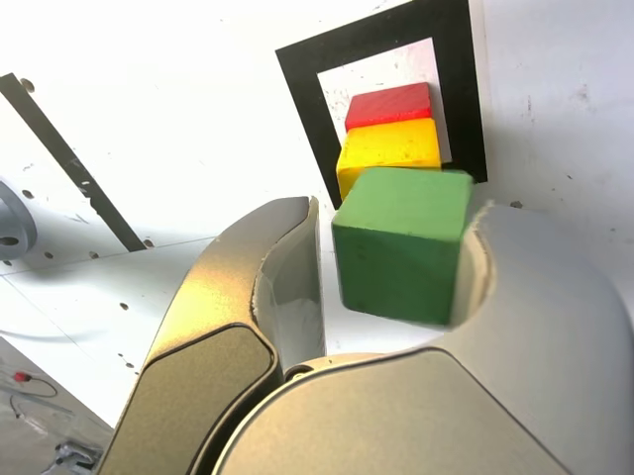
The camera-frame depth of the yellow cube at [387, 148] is 0.161 m.
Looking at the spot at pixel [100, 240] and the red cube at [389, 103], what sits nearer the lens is the red cube at [389, 103].
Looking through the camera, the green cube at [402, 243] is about 0.106 m away.
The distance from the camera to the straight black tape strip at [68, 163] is 0.283 m.
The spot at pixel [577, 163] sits 0.214 m from the camera.
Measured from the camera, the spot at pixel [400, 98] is 0.193 m away.
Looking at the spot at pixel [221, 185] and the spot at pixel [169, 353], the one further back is the spot at pixel [221, 185].
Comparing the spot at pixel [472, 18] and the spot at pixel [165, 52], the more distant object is the spot at pixel [165, 52].
